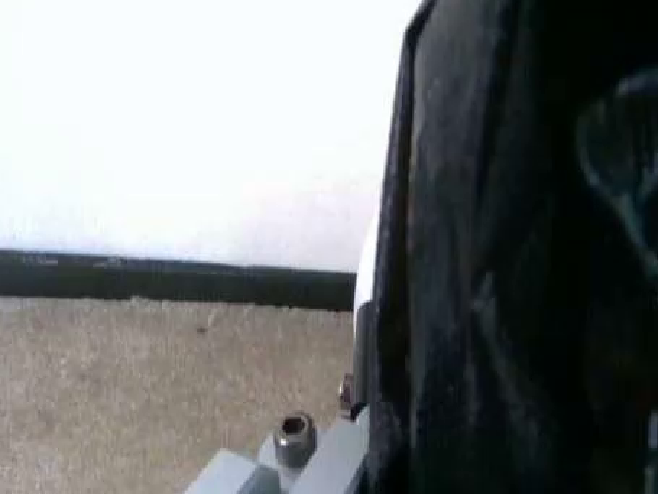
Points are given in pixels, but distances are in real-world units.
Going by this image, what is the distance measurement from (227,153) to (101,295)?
22.0 centimetres

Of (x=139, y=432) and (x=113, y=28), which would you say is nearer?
(x=113, y=28)

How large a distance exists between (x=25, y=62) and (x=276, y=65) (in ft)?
0.63

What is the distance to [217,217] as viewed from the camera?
1.674 feet

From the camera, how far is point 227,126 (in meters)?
0.44

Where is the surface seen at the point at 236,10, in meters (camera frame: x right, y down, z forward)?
(-0.069, -0.136, 0.379)

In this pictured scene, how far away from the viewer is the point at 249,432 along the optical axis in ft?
1.69

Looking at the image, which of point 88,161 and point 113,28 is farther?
point 88,161

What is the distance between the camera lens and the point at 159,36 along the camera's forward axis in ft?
1.28

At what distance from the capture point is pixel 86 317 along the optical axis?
1.813 ft

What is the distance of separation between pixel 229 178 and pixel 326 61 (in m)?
0.14

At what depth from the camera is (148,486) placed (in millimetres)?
474

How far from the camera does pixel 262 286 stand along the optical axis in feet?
1.89

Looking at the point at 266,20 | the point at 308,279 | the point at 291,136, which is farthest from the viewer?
the point at 308,279

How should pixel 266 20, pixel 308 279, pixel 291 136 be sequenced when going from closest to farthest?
pixel 266 20, pixel 291 136, pixel 308 279

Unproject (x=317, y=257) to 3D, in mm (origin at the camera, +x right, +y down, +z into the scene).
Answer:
(-11, 10, 559)

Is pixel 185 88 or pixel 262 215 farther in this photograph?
pixel 262 215

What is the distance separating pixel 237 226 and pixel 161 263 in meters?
0.10

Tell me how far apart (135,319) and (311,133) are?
0.898 feet

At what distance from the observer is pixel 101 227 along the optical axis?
50.9cm

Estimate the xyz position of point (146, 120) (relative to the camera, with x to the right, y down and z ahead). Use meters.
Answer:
(-0.157, -0.082, 0.435)

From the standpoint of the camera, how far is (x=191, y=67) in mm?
406

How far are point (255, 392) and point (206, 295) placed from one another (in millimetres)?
108
